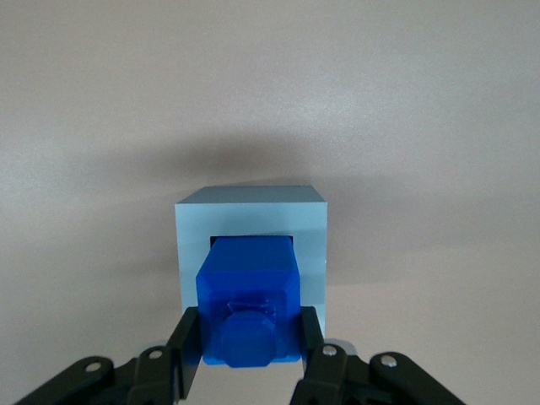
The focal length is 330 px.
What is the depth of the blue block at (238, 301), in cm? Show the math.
True size ≈ 4.3 cm
Endpoints: (198, 301), (299, 301)
Apparent size = 299 - 198 = 101 px
Distance from the camera = focal length * true size / apparent size = 330 * 4.3 / 101 = 14.0 cm
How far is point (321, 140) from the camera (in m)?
0.263
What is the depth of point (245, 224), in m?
0.195
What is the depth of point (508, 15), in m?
0.244
